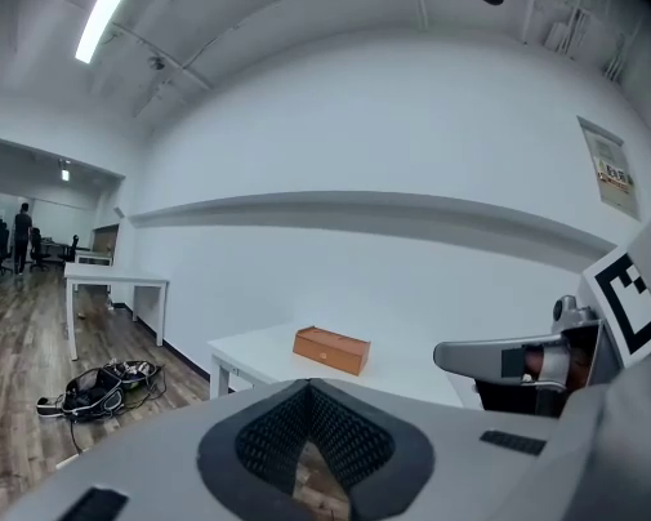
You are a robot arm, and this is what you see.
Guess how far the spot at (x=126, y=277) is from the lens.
Approximately 133.6 cm.
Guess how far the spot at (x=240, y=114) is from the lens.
Approximately 150.9 cm.
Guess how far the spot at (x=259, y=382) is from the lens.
Approximately 47.0 cm.
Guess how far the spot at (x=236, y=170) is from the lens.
Approximately 136.4 cm.
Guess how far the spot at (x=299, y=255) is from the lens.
Approximately 121.2 cm.
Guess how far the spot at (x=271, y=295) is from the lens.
Approximately 122.8 cm.
